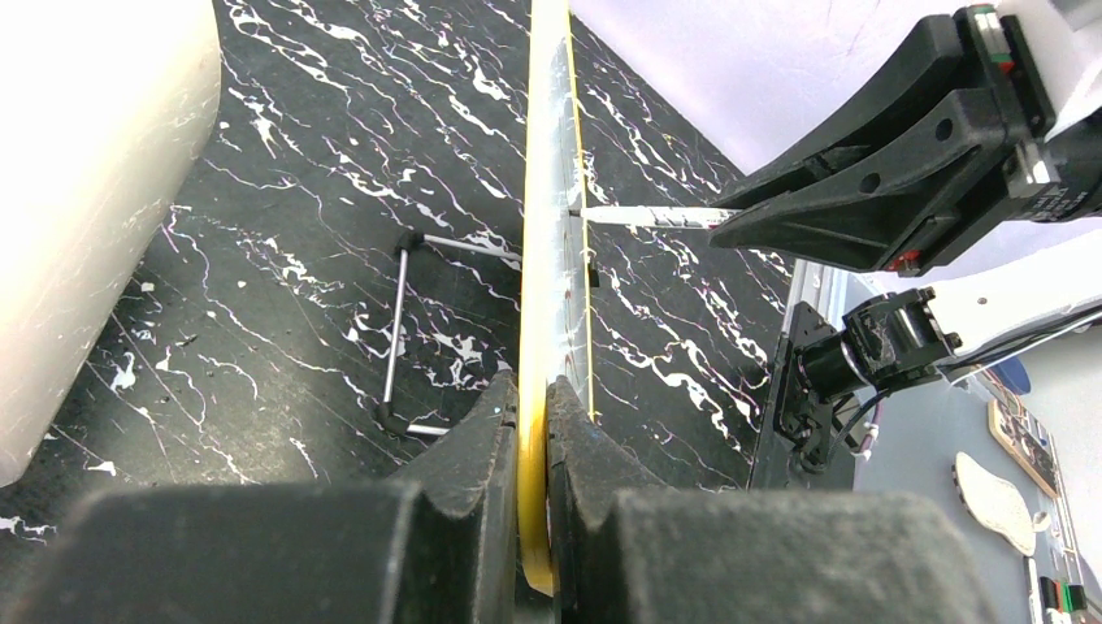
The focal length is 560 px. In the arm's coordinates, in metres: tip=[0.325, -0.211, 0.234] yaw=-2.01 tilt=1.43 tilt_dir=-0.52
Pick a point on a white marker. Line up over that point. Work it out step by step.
White marker: at (686, 217)
Spot straight below the gripper: (531, 384)
Offset right in the picture ≈ 0.106 m
Offset up in the picture ≈ 0.126 m
Picture right, in the arm's axes = (cos(yaw), sin(yaw)) = (cos(-2.01), sin(-2.01)) = (-0.425, -0.905)
Picture up, in the arm's axes = (-sin(yaw), cos(yaw)) = (0.905, -0.425)
Move = offset right × picture right + offset up × picture up = 0.106 × (-0.425, -0.905) + 0.126 × (0.905, -0.425) = (0.069, -0.149) m
New position = tip + move = (0.325, -0.211) + (0.069, -0.149) = (0.394, -0.360) m
Distance to move = √(0.069² + (-0.149)²) = 0.164 m
Lined up already (within 0.02 m)? 0.164 ≥ 0.02, so no
